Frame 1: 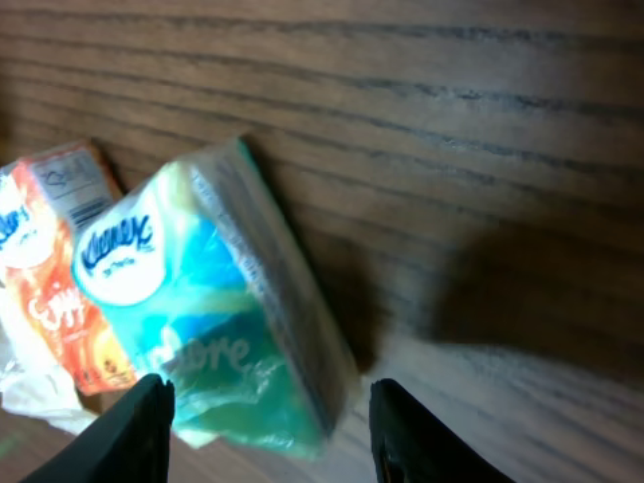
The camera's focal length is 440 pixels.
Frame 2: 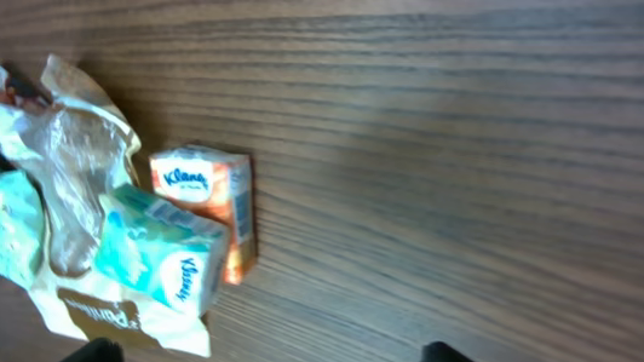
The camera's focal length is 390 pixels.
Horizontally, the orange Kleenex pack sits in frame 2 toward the left.
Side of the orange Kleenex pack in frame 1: left.
